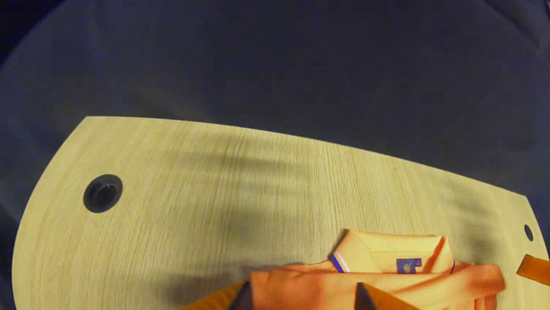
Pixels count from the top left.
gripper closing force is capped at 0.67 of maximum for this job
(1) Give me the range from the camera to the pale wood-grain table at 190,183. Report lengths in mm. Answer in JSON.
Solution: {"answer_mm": 256}
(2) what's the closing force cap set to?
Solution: 0.67 of maximum
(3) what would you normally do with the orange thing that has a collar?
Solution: wear it
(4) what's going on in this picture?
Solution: an orange collared shirt lies near the edge of a pale wood-grain table, with gripper fingers in front of it and a dark background behind.
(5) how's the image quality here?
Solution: it's a bit soft and grainy, with a dark background and faint shadows on the tabletop.
